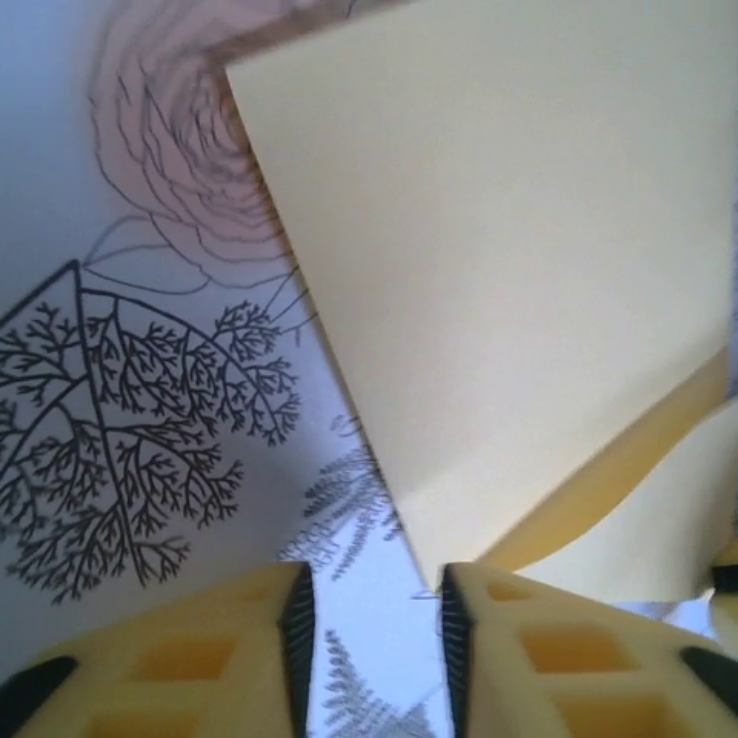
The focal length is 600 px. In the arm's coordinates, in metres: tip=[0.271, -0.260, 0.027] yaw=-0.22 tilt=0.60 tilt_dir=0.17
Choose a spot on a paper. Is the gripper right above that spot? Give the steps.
Paper: pixel (503, 176)
Going straight down, the gripper lands at: (332, 548)
Offset right in the image: about 0.035 m
Offset up in the image: about 0.064 m
Image right, in the arm's axes = (cos(yaw), sin(yaw)) = (cos(-0.22), sin(-0.22)) = (0.976, -0.218)
Image up, in the arm's axes = (-sin(yaw), cos(yaw)) = (0.218, 0.976)
Move = offset right * image right + offset up * image up = 0.035 * (0.976, -0.218) + 0.064 * (0.218, 0.976) = (0.048, 0.055) m
Target = tip + move = (0.271, -0.260) + (0.048, 0.055) = (0.319, -0.205) m
Distance to move = sqrt(0.048^2 + 0.055^2) = 0.073 m
Lined up (within 0.02 m)? 0.073 >= 0.02, so no
